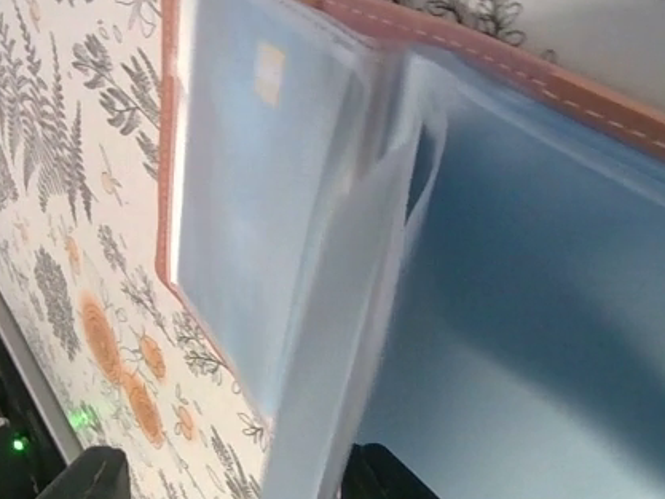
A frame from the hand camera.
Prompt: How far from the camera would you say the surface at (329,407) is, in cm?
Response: 9.7 cm

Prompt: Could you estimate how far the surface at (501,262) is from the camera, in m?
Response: 0.100 m

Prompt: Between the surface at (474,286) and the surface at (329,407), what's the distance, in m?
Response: 0.028 m

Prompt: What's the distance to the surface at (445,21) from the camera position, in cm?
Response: 10.5 cm

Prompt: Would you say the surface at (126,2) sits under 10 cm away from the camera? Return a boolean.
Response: false

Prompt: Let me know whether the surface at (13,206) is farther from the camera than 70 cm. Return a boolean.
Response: false

